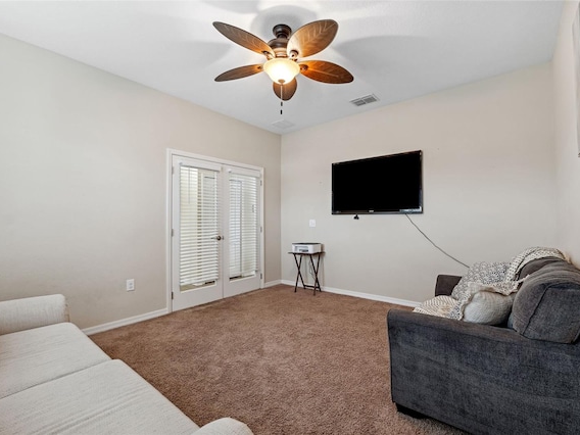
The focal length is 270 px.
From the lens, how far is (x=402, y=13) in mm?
2159

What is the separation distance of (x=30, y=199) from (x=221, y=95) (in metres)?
2.30

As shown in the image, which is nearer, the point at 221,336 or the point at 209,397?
the point at 209,397

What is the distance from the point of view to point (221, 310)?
140 inches

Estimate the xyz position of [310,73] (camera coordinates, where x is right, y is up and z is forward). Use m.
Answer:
(0.20, 1.32, 2.48)

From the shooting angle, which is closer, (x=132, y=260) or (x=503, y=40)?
(x=503, y=40)

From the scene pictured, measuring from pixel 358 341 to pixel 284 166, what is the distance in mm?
3410

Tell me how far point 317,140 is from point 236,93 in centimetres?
164

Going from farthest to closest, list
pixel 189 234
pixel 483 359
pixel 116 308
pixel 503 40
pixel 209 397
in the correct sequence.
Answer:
pixel 189 234 → pixel 116 308 → pixel 503 40 → pixel 209 397 → pixel 483 359

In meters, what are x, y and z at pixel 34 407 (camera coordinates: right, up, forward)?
(-0.98, -0.73, 1.09)

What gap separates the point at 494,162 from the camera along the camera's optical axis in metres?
3.05

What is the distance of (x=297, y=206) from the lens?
4.90 m

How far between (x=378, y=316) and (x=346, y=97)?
2.83 m

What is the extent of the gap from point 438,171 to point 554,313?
2.70 metres

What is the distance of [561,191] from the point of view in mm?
2441

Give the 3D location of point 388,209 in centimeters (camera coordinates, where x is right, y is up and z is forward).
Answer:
(140, 11, 379)

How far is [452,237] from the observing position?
3.31 meters

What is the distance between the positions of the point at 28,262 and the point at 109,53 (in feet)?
6.98

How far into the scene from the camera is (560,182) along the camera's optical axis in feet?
8.13

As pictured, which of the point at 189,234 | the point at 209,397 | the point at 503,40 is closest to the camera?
the point at 209,397

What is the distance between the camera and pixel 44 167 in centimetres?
269

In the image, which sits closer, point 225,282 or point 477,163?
point 477,163

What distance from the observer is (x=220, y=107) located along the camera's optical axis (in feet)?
13.1
